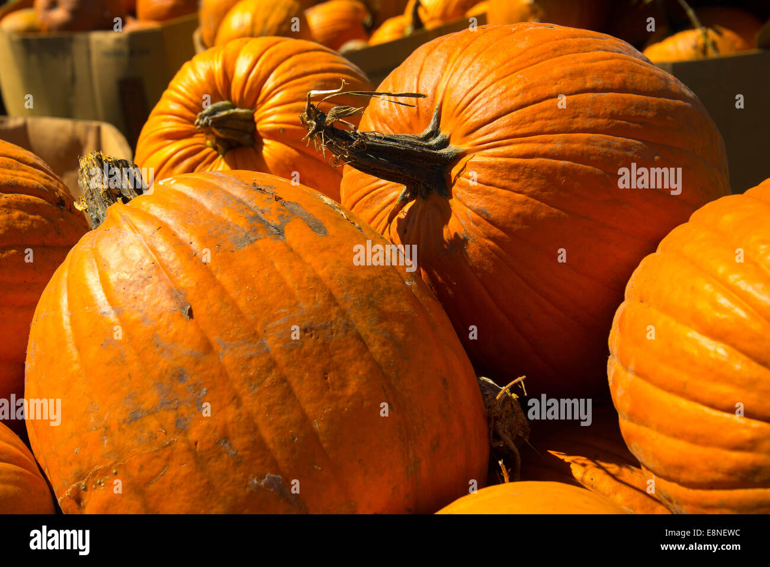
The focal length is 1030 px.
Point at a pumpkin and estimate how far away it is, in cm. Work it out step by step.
Location: (249, 361)
Endpoints: (34, 322), (480, 410)
Size in the image = √((480 - 34)² + (410 - 322)²) = 455 px
Real size ≈ 28.8 cm
Depth = focal length · real size / size in the image = 1030 · 28.8 / 455 = 65.2 cm
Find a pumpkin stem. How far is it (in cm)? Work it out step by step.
Location: (382, 149)
Endpoints: (300, 116), (447, 172)
Size in the image = √((447 - 300)² + (172 - 116)²) = 157 px
Real size ≈ 12.0 cm
Depth = focal length · real size / size in the image = 1030 · 12.0 / 157 = 78.7 cm
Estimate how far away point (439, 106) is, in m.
0.816
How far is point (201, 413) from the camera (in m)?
0.629
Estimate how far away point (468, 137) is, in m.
0.797
